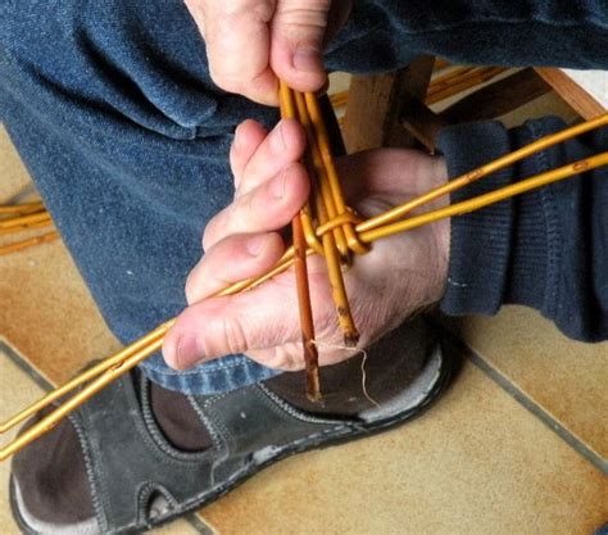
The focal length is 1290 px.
### Tell me the distance from the viewpoint to the willow rod @ (x=302, y=276). Tell me briefly.
I'd estimate 579 mm.

